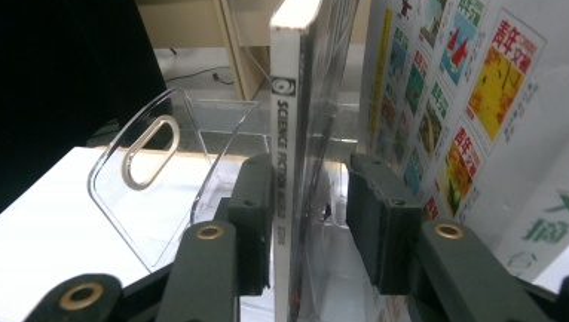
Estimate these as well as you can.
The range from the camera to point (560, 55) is 68 mm.
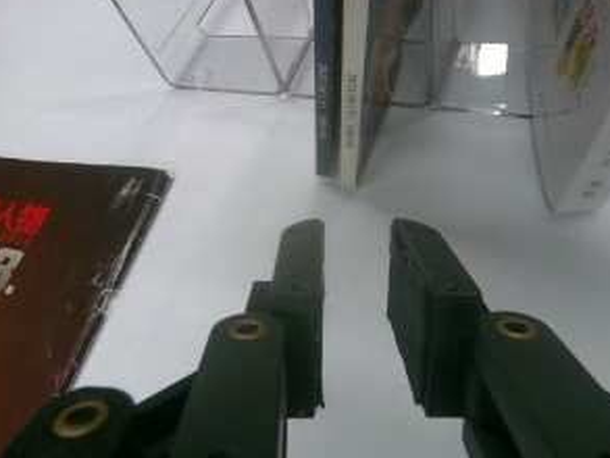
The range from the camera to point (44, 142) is 279 mm.
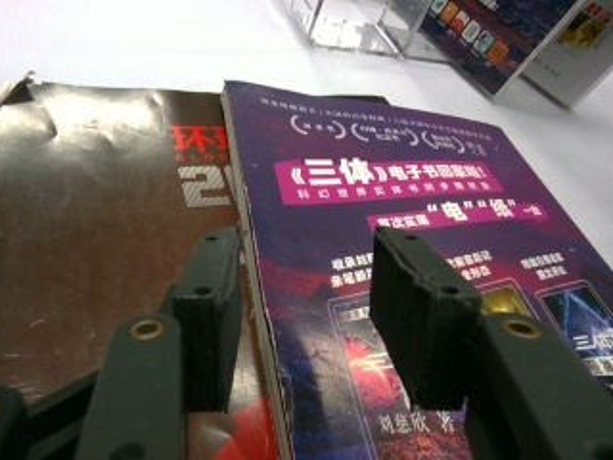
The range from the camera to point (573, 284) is 201 mm.
